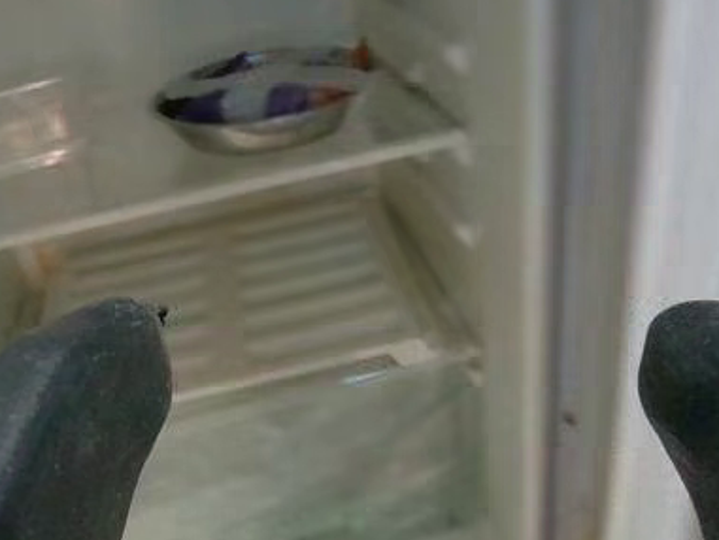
As the crow flies, point <206, 401> to the metal bowl at <261, 93> is 0.23 metres.
As the crow flies, point <493, 314> to point <295, 167> is 0.18 metres.
In this image, the depth of the metal bowl at <261, 93> is roughly 0.54 metres.
In the comparison between point <295, 167> and point <463, 518>, the closer to the camera is point <295, 167>.
